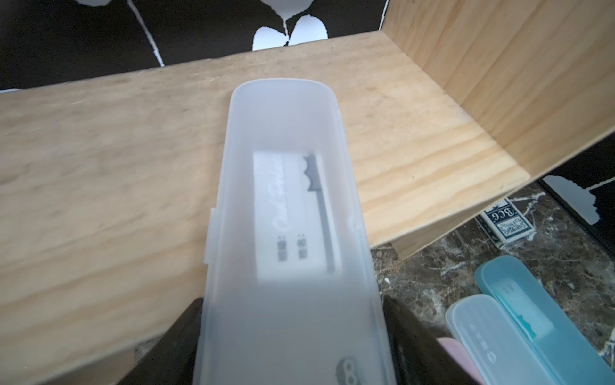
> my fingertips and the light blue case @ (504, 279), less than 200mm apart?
nope
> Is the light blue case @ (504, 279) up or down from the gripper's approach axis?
down
